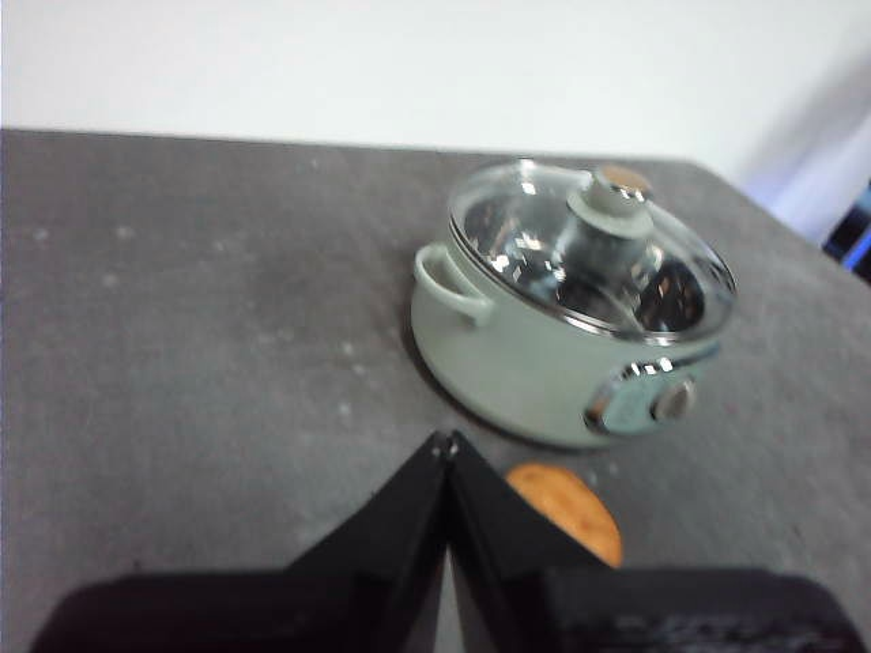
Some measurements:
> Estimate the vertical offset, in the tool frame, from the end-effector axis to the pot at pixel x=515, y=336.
8.2 cm down
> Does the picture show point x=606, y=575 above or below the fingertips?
Below
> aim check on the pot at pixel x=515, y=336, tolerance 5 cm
No
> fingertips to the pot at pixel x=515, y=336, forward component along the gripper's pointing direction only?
27.8 cm
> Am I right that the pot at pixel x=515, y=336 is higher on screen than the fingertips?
Yes
